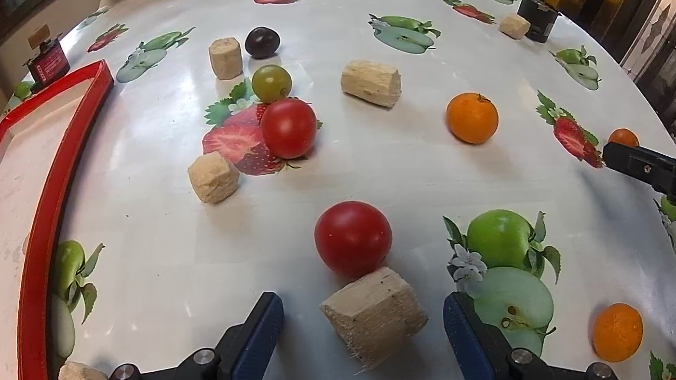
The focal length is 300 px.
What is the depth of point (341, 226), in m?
0.12
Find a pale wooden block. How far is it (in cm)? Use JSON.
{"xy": [375, 319], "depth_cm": 10.0}
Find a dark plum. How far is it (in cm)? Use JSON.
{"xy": [262, 42], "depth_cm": 19.5}
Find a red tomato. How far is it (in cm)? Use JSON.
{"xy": [353, 236], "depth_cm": 11.5}
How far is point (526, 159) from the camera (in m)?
0.19
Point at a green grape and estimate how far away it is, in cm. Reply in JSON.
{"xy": [272, 83], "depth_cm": 16.9}
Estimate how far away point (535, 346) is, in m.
0.12
